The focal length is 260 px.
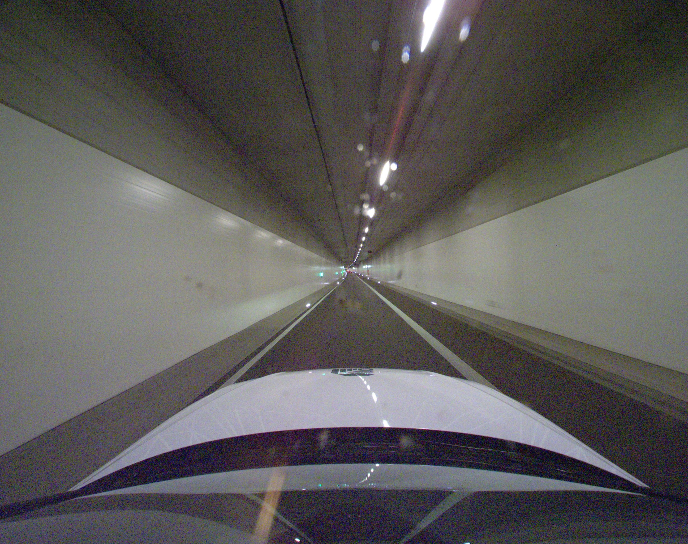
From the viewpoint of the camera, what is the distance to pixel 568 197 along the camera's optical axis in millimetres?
5297

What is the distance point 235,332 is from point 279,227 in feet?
17.9

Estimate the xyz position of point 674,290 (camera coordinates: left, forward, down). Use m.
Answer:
(-4.56, 3.61, 0.27)

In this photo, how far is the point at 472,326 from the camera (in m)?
7.16

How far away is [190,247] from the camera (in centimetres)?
482

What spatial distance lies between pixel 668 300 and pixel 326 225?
16.4m

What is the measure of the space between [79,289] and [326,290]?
18957mm

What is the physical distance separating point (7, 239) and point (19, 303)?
1.86 feet

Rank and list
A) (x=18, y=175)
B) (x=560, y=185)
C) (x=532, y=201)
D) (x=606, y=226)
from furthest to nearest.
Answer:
(x=532, y=201)
(x=560, y=185)
(x=606, y=226)
(x=18, y=175)

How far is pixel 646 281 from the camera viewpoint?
12.9 ft

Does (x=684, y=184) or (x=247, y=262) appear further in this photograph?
(x=247, y=262)

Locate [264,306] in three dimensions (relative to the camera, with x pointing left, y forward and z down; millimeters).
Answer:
(2829, 8616, 1199)

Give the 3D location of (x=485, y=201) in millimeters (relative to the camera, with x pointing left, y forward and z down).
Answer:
(-4547, 8587, -2262)

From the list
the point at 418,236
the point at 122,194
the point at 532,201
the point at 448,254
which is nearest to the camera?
the point at 122,194

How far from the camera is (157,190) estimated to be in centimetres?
404

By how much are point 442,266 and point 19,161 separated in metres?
13.2

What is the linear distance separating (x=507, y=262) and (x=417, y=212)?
8.63 meters

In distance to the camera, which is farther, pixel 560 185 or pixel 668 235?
pixel 560 185

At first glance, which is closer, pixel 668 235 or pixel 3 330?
pixel 3 330

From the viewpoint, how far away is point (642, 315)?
13.2 ft

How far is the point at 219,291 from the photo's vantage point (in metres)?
5.76

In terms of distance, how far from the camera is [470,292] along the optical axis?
993 centimetres

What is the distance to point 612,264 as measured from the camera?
14.6ft
